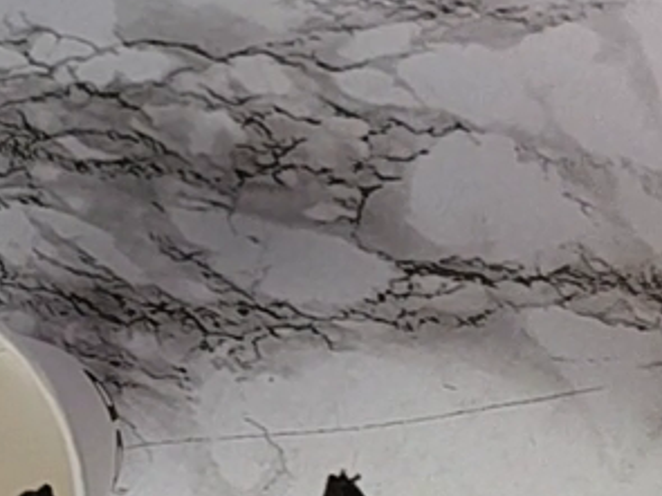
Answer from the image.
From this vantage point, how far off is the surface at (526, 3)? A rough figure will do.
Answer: 271 mm.
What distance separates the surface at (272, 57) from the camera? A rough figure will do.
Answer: 259 mm.
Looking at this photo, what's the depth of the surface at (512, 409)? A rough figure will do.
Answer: 252 mm.
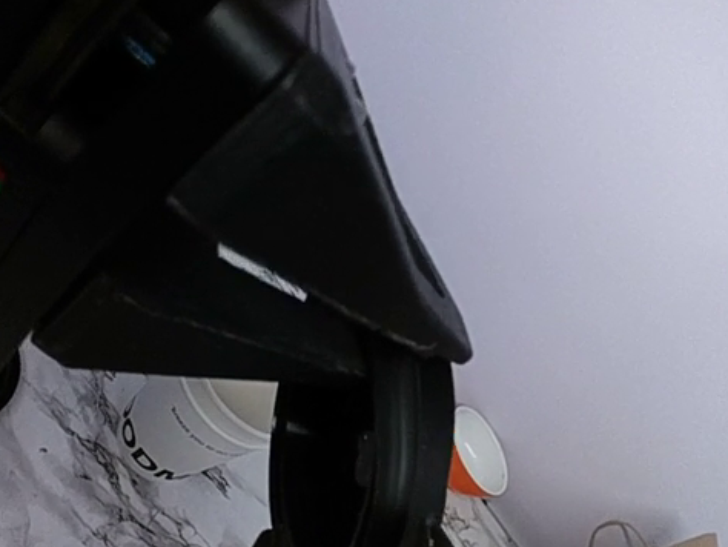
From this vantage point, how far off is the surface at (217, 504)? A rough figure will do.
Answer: 353 mm.
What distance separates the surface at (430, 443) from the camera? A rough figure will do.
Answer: 98 mm.
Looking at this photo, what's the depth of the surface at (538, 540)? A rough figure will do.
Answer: 659 mm.
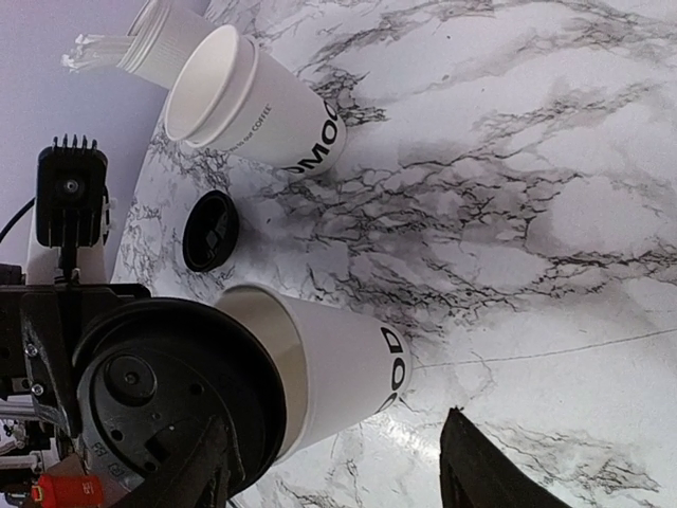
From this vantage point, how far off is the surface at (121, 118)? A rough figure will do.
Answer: 625 mm.
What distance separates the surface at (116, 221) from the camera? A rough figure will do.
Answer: 665 mm.
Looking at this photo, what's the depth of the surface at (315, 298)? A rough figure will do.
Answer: 283 mm.
